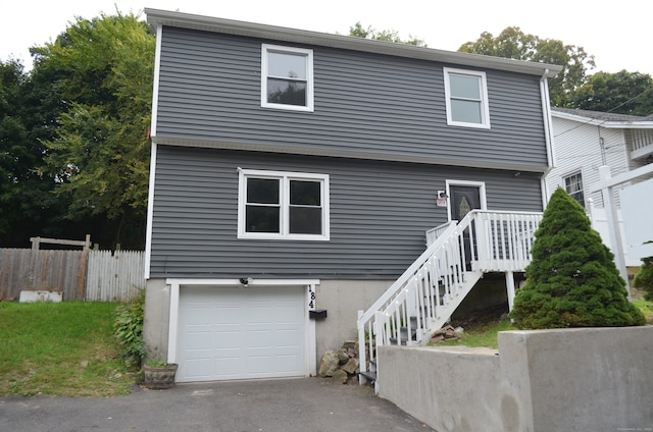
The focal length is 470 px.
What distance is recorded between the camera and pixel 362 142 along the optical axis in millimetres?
10375

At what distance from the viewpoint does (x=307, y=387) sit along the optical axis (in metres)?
8.10

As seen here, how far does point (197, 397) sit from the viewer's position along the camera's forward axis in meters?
7.39

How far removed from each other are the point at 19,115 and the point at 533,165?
74.1ft

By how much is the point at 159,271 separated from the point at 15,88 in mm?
19260

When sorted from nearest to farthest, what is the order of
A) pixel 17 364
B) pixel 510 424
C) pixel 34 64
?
pixel 510 424, pixel 17 364, pixel 34 64

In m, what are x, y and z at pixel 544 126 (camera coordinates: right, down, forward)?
(5.48, -2.25, 11.75)

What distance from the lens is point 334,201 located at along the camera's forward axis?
33.3ft

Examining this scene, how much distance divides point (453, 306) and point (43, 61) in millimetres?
23072

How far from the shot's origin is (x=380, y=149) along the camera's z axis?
10.4 metres

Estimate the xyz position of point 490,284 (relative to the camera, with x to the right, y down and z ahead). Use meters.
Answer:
(3.63, 1.53, 10.34)

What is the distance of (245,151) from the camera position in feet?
32.2

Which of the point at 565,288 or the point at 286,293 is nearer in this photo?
the point at 565,288

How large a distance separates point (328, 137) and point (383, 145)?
4.20 ft

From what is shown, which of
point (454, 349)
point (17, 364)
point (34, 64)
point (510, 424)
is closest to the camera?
point (510, 424)

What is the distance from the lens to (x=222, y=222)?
941 cm

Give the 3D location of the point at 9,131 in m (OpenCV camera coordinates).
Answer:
(-14.27, -3.79, 21.02)

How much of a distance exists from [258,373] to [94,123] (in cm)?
1442

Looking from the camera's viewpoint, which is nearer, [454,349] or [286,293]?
[454,349]

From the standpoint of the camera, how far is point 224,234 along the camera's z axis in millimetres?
9367

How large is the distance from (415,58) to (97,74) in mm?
16413

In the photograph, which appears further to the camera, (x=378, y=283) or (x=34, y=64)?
(x=34, y=64)

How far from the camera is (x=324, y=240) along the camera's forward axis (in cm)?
989
